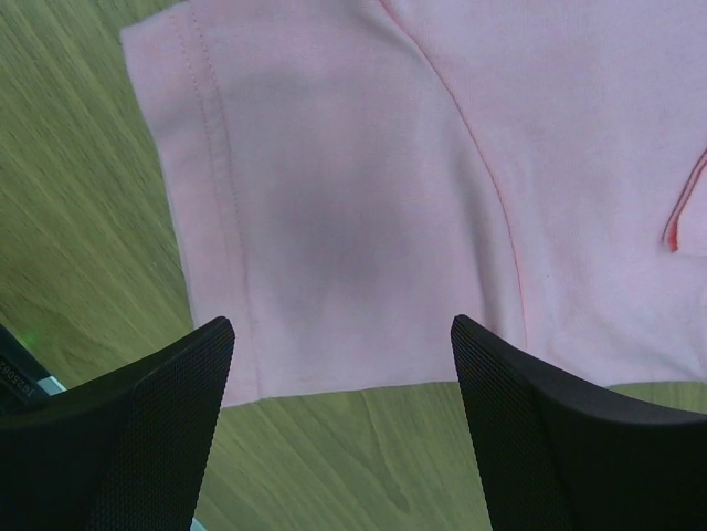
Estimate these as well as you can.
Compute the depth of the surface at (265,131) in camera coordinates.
Roughly 15.6 cm.
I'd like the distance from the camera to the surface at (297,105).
Roughly 15.2 cm.
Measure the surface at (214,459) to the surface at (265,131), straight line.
Roughly 18.1 cm.
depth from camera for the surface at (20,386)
Roughly 20.1 cm.
